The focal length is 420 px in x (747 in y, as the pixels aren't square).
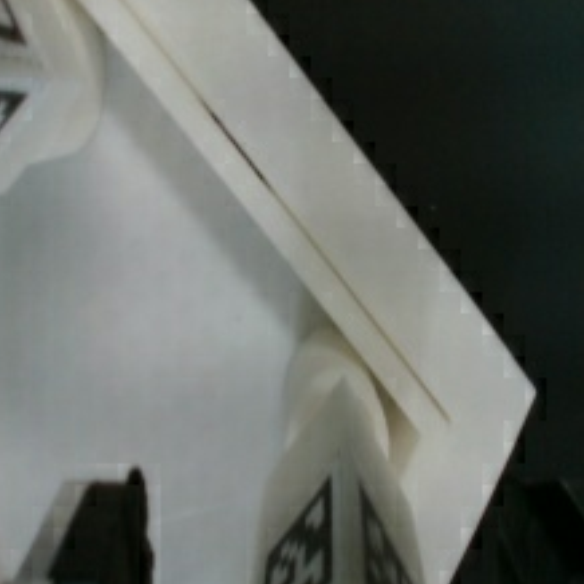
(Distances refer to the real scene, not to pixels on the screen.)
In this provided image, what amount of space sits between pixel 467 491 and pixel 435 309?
37 mm

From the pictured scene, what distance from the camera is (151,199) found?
0.485ft

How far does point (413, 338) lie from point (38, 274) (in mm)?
129

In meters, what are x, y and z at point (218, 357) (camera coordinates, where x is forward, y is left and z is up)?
(0.156, 0.027, -0.014)

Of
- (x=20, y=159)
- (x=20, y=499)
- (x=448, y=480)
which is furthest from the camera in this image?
(x=20, y=499)

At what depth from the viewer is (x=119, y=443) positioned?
15.8cm

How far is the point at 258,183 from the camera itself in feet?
0.409

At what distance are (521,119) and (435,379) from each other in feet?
0.213

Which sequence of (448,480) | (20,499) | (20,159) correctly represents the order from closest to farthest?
(20,159)
(448,480)
(20,499)

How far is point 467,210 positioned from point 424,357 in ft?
0.140

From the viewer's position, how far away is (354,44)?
0.147 metres

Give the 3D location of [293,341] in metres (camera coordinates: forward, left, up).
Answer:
(0.156, 0.000, -0.010)

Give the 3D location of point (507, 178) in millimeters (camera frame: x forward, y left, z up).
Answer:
(155, -79, 23)

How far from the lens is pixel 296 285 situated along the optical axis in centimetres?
15.4

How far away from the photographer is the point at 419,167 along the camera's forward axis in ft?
0.502

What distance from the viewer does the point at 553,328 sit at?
162 millimetres

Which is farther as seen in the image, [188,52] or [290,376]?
[290,376]

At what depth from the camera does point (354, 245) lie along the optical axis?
0.128 m

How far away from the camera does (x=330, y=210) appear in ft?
0.415

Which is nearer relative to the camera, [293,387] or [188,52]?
[188,52]

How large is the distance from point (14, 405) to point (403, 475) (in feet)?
0.454

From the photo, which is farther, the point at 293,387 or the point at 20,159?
the point at 293,387
